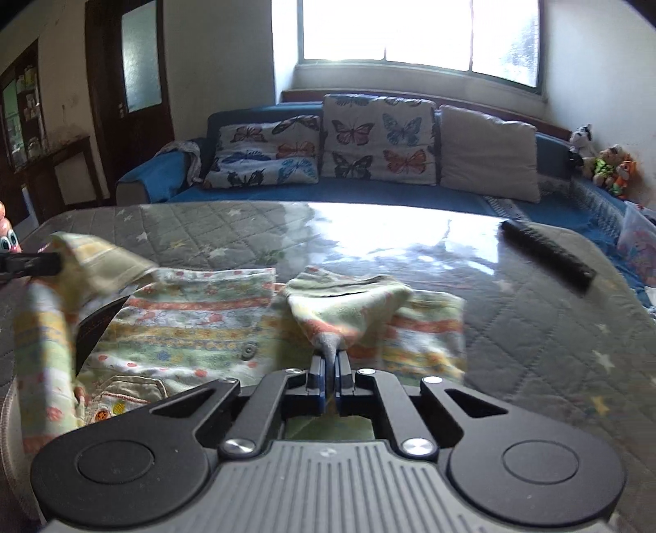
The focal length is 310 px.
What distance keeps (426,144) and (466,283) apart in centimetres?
140.3

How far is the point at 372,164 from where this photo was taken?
58.48 inches

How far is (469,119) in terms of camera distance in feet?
4.396

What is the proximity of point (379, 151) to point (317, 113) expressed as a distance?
428 millimetres

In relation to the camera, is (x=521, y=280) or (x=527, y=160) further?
(x=527, y=160)

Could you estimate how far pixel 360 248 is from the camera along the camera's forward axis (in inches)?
13.98

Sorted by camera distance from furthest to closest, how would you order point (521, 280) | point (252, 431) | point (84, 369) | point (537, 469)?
1. point (521, 280)
2. point (84, 369)
3. point (252, 431)
4. point (537, 469)

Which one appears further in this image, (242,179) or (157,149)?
(157,149)

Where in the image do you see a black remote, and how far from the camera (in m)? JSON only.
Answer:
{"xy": [549, 254], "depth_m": 0.333}

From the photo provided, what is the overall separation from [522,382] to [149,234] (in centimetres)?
49.6

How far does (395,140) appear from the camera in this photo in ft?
4.712

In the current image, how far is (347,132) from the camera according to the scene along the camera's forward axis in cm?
146.6

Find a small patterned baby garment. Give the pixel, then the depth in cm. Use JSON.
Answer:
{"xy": [192, 328], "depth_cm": 25.4}

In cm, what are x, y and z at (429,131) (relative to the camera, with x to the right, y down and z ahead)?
(53.6, -80.5, 140.9)

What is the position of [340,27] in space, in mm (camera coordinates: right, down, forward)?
(106, -2068, 1810)

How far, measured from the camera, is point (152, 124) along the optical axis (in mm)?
1928

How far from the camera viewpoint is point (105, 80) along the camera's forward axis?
1.621m

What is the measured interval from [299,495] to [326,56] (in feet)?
8.921

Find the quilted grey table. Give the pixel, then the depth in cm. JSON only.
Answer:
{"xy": [533, 328], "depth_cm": 24.4}

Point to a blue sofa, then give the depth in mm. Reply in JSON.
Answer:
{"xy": [369, 188], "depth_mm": 1435}

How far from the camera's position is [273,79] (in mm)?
1546
